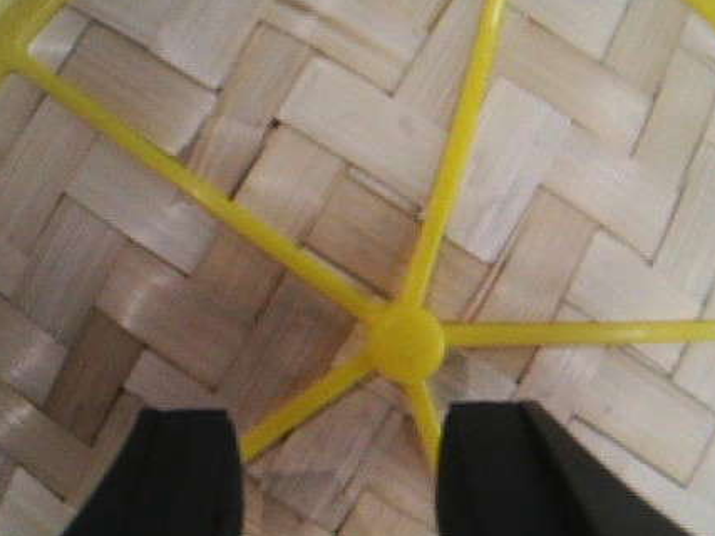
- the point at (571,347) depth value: 16.4 centimetres.
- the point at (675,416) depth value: 17.1 centimetres.
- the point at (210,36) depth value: 16.5 centimetres.
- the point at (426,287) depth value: 15.7 centimetres.
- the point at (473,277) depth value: 15.9 centimetres.
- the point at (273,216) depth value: 15.8 centimetres.
